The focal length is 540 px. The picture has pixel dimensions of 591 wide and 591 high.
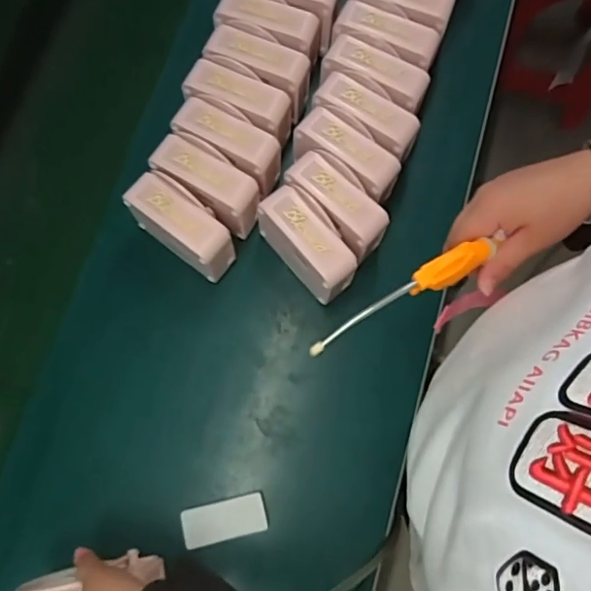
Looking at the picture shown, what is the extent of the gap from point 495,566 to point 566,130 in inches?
66.48

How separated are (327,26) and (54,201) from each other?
41.6 cm

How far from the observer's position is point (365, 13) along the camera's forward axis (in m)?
0.658

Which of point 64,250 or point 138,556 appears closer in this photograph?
point 138,556

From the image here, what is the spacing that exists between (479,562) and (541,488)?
0.051 m

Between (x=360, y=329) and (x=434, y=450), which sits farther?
(x=360, y=329)

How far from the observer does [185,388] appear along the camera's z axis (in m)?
0.714

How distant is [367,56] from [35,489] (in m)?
0.645

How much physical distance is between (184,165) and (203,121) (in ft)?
0.197

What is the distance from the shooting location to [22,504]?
63.2 cm

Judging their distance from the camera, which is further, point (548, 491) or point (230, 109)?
point (230, 109)

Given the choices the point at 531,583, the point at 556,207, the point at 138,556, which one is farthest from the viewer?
the point at 138,556

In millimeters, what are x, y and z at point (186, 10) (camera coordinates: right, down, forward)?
(-146, -382, 729)

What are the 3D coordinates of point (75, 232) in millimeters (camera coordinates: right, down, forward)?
(-290, -83, 717)

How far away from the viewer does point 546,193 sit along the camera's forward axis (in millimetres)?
436

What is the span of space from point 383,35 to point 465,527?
57.5 centimetres

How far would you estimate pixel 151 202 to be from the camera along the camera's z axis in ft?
1.962

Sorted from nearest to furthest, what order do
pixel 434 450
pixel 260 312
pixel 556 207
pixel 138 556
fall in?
pixel 434 450 < pixel 556 207 < pixel 138 556 < pixel 260 312

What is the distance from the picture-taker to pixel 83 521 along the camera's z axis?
2.090 ft

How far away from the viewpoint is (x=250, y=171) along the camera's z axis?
0.619 m

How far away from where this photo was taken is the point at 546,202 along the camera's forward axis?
17.10 inches

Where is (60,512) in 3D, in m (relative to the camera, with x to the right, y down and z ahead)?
(-0.275, 0.254, 0.637)

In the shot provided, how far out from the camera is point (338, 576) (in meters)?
0.659
